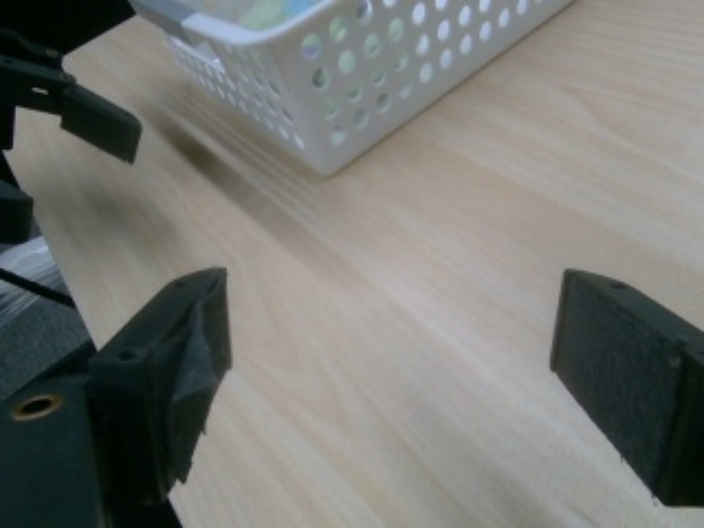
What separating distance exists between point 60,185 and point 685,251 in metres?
0.35

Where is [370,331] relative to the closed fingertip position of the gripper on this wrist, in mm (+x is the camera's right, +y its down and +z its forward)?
(0, 20, 76)

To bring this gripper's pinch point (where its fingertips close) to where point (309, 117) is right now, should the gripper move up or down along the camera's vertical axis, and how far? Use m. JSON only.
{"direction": "up", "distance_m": 0.073}

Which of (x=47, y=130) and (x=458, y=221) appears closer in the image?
(x=458, y=221)

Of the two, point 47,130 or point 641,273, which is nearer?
point 641,273

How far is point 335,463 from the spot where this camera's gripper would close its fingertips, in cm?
7.8

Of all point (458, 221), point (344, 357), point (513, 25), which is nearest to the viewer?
point (344, 357)

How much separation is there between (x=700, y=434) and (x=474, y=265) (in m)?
0.13

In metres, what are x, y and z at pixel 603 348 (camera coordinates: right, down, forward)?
(0.044, 0.015, 0.084)

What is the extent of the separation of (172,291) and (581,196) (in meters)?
0.18

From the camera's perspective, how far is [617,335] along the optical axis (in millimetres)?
80

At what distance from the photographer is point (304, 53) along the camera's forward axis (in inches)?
7.71

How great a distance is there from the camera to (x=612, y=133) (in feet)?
0.72

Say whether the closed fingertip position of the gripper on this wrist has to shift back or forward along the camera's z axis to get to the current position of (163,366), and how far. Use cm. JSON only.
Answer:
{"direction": "back", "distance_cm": 4.5}

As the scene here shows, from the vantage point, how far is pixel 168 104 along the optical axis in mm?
348

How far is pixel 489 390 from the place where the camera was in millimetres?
162

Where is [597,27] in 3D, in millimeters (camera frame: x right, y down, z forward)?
(139, -134, 271)

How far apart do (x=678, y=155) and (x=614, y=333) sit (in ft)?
0.54

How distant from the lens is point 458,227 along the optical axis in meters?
0.21

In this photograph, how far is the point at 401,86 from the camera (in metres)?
0.25

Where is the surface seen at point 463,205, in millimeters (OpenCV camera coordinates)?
(50, -26, 216)

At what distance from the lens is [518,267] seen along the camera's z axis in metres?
0.19

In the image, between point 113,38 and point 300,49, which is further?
point 113,38

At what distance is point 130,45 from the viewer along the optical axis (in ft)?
1.44

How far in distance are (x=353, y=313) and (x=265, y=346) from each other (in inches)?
1.52

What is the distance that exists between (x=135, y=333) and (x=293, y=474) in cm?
11.0

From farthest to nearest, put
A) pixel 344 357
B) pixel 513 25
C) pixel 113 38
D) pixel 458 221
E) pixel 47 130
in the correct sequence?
pixel 113 38 > pixel 47 130 > pixel 513 25 > pixel 458 221 > pixel 344 357
